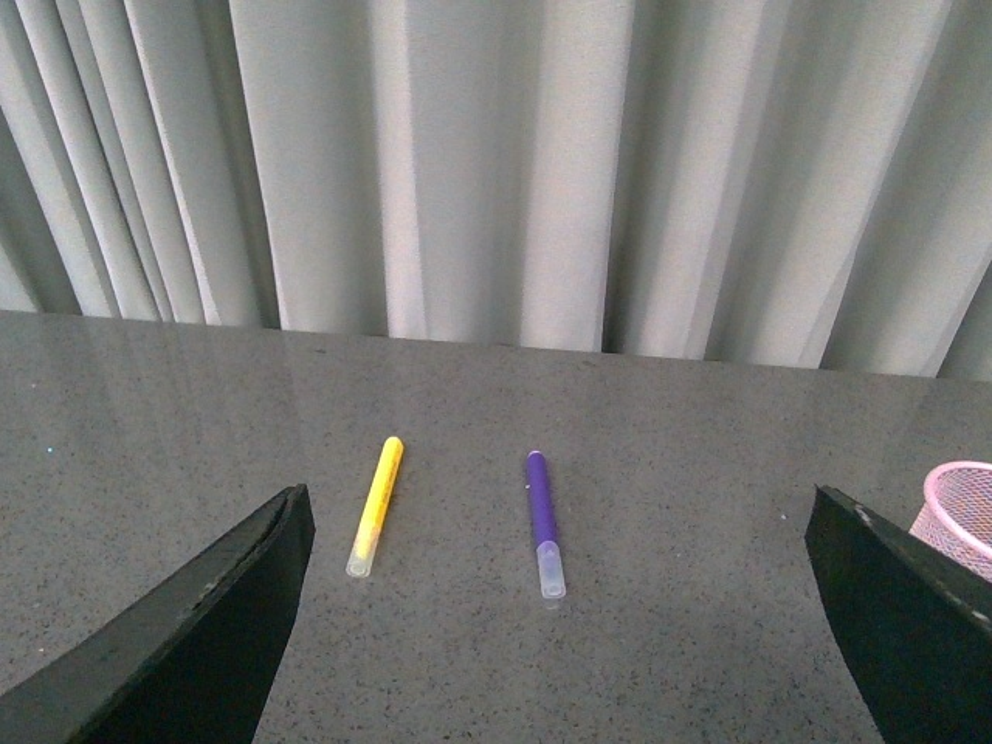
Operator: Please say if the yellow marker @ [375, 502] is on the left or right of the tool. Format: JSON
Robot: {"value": "left"}
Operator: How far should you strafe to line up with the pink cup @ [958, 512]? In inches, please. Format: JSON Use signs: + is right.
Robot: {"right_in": 10.5}
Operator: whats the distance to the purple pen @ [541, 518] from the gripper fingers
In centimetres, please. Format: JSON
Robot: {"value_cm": 34.3}
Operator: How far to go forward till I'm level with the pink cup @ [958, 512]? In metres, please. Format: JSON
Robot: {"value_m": 0.199}
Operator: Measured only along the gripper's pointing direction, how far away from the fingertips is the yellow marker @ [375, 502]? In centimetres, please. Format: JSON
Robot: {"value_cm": 25.9}
